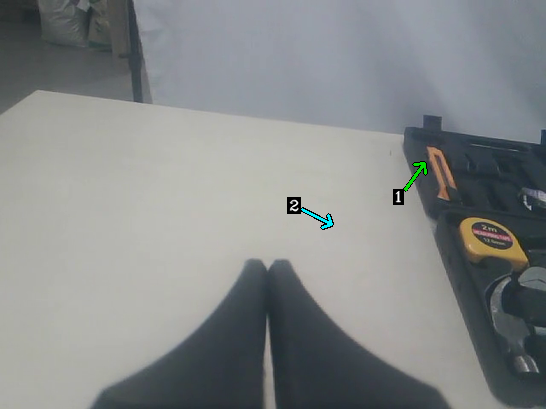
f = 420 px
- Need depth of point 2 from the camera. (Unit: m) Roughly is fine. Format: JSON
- {"estimate_m": 0.43}
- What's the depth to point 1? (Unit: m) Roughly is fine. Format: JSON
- {"estimate_m": 0.49}
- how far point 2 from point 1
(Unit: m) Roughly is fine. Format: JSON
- {"estimate_m": 0.15}
